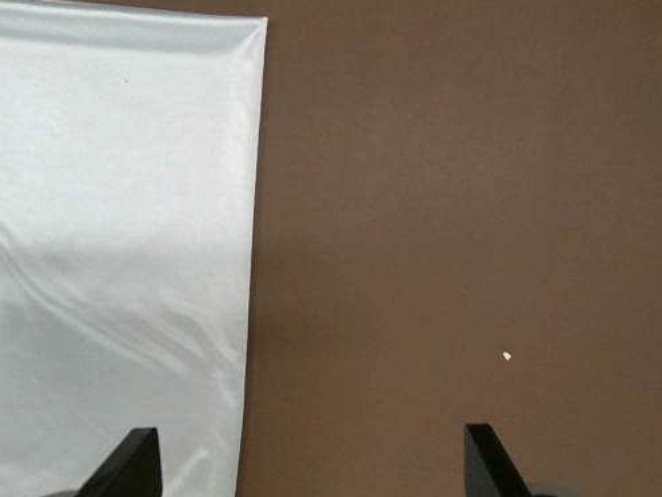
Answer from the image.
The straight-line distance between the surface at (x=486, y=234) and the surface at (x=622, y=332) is 0.197 metres.
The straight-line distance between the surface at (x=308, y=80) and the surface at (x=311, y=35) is 0.049 metres.
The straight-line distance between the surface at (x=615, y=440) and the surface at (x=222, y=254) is 0.507 metres.
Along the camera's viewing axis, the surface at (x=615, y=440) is 0.594 metres out.
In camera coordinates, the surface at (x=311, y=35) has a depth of 0.560 metres.
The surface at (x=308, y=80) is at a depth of 0.565 metres.
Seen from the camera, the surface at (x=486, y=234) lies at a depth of 0.576 metres.
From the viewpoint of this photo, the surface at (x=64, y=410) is 0.603 metres away.
